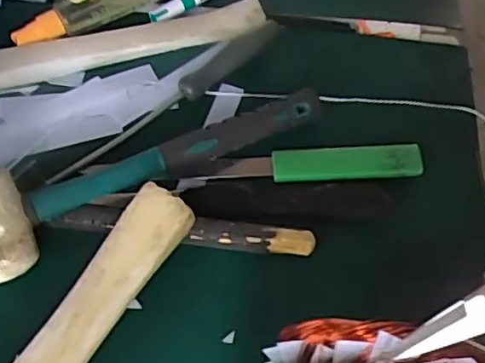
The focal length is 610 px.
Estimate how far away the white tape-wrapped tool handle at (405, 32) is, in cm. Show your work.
Edge pixels: (350, 24), (459, 37)
Real size ~ 10.4 cm
Size in pixels = sqrt((459 - 350)**2 + (37 - 24)**2) = 110 px
Distance from the camera = focal length * real size / size in pixels = 610 * 10.4 / 110 = 57.7 cm
